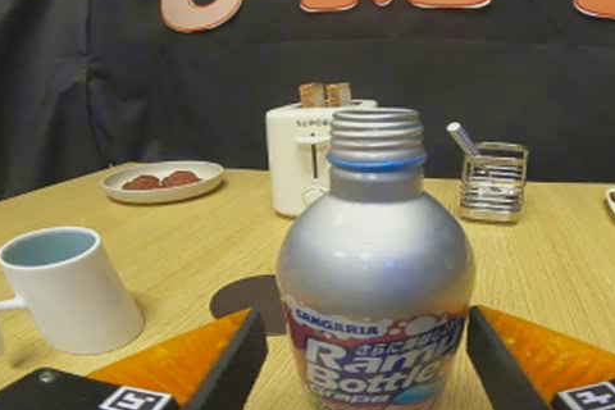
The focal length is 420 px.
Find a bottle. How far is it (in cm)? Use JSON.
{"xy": [373, 273], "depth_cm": 11.5}
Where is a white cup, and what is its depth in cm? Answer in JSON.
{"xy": [65, 282], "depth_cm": 19.1}
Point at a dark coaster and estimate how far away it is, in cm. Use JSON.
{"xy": [254, 292], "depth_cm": 31.9}
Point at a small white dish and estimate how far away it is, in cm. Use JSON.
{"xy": [140, 196], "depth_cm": 52.8}
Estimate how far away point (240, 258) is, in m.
0.391
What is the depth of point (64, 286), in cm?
19.0
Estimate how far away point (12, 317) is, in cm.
22.7
